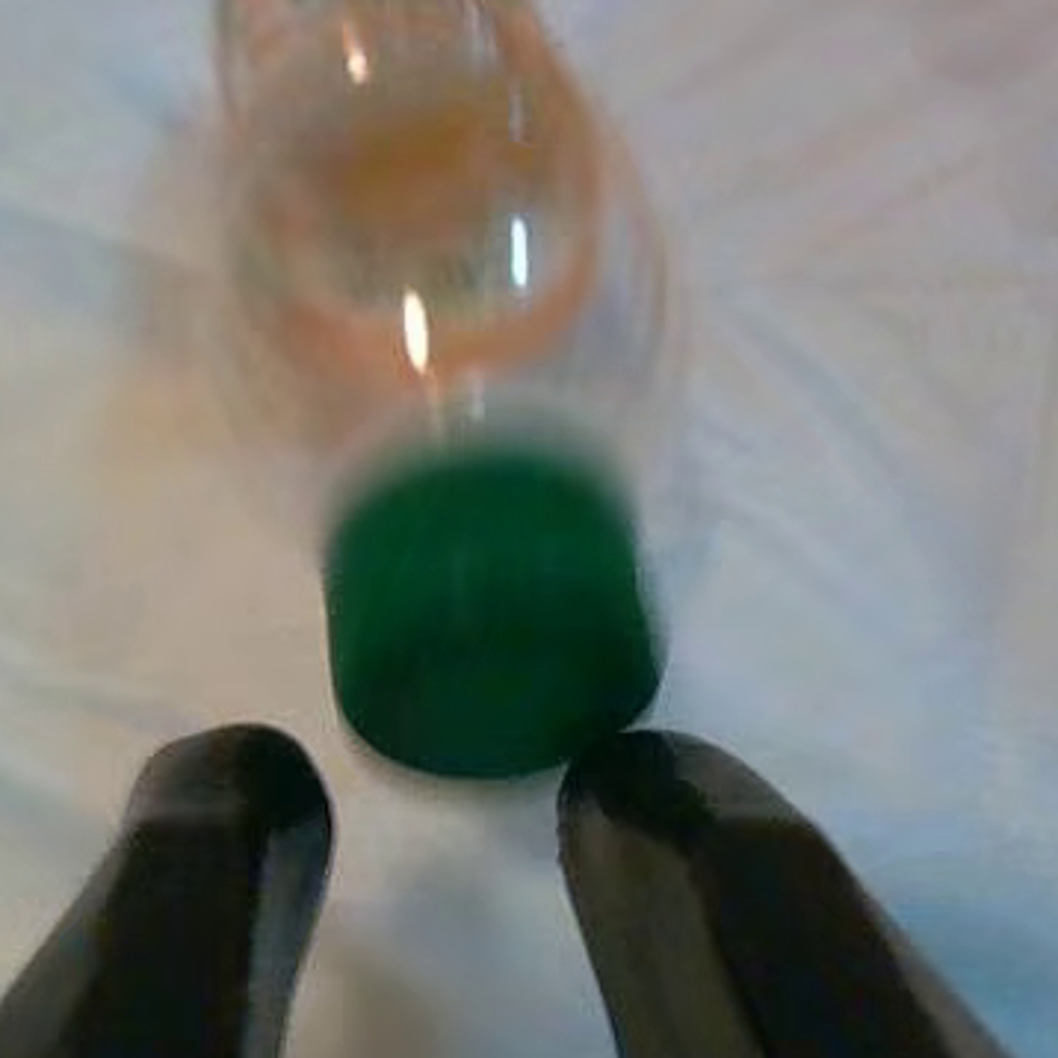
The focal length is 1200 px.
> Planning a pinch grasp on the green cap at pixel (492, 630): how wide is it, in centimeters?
2.6 cm
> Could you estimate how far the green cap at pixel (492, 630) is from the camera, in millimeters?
95 mm
